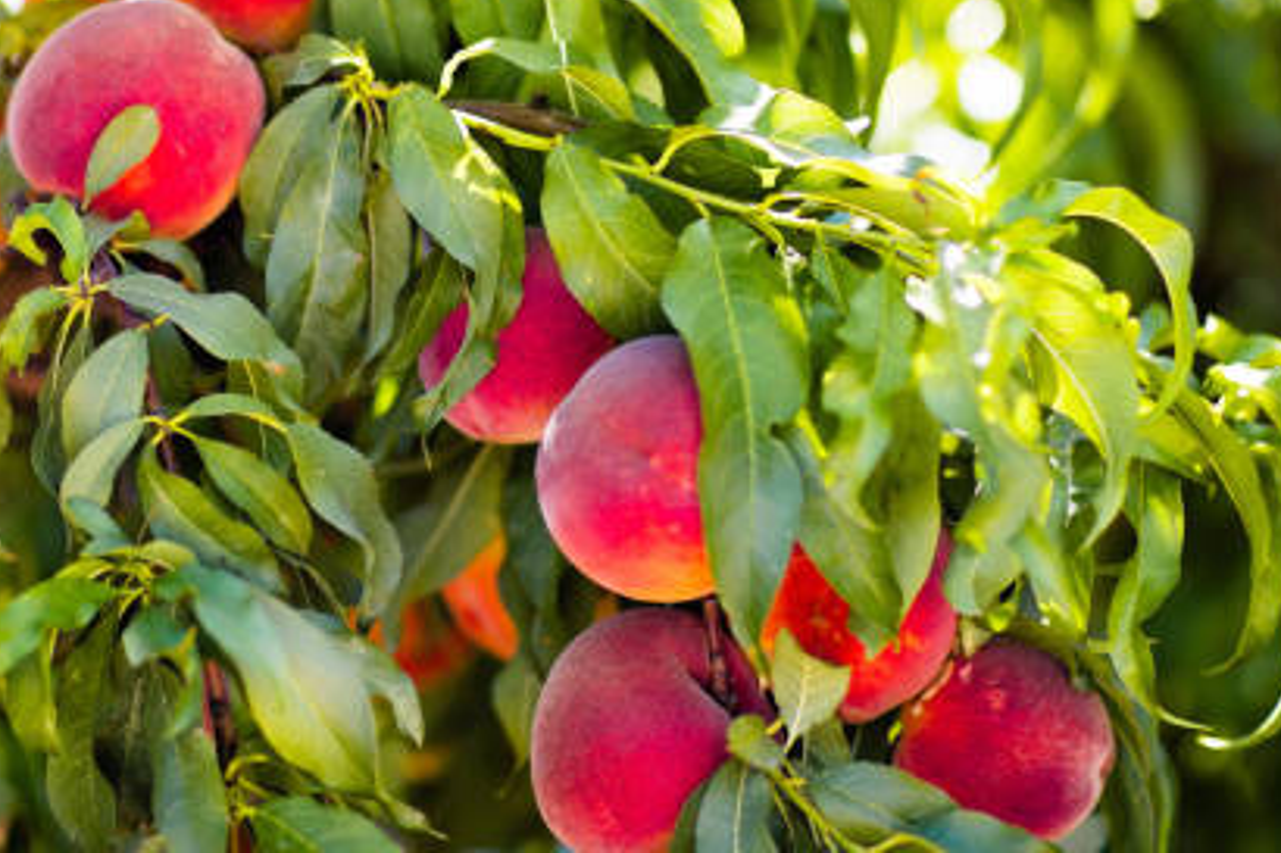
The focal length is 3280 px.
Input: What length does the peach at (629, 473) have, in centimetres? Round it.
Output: The longest visible dimension of the peach at (629, 473) is 7 centimeters.
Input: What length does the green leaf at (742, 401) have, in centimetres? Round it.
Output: In the real world, the longest dimension of the green leaf at (742, 401) is about 10 centimeters.
